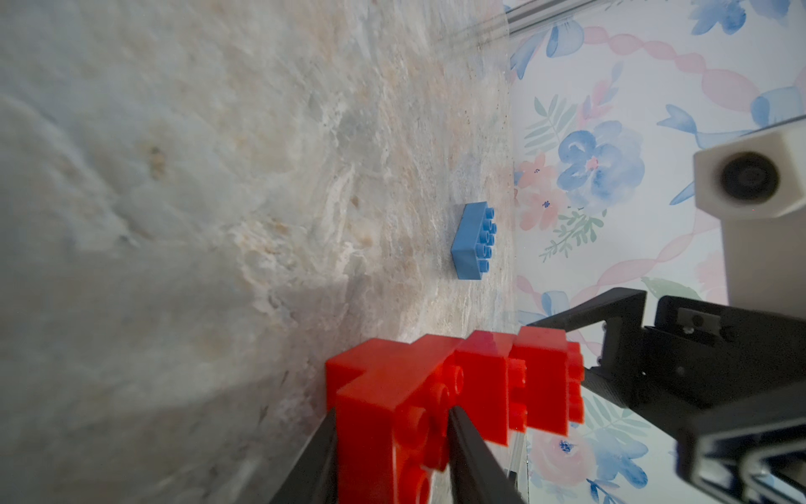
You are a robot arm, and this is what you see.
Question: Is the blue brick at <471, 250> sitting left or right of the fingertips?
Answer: right

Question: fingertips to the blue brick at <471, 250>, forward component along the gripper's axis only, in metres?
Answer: 0.133 m

